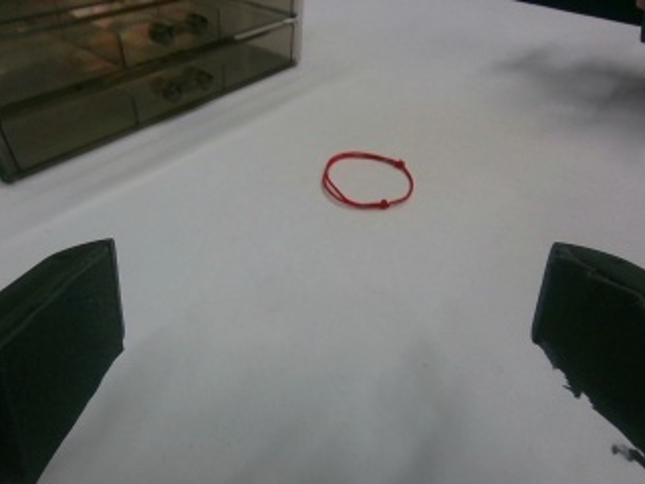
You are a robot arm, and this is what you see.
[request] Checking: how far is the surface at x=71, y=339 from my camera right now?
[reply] 7.0 cm
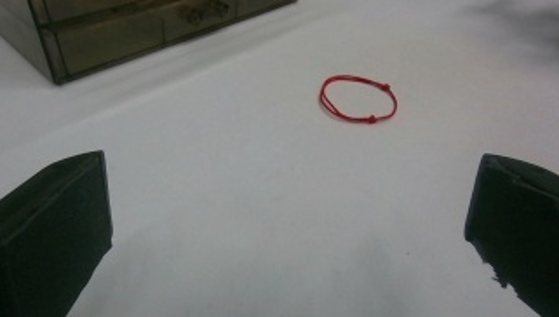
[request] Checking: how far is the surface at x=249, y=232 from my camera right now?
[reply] 16.4 cm
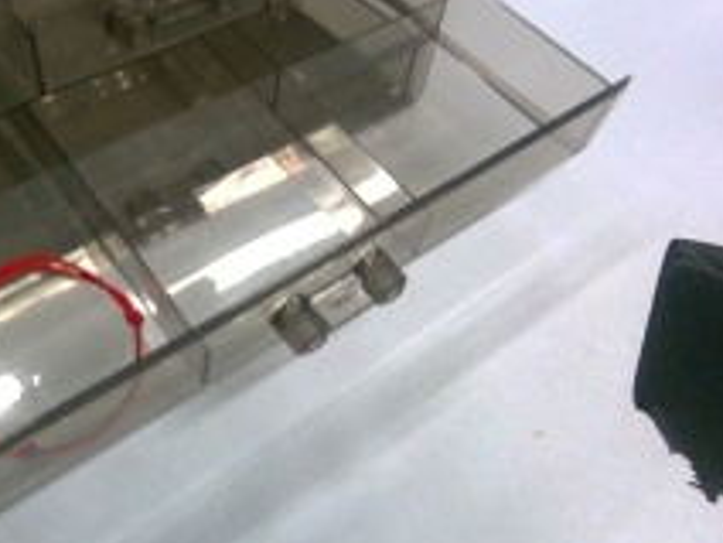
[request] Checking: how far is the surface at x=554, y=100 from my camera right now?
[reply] 24.3 cm
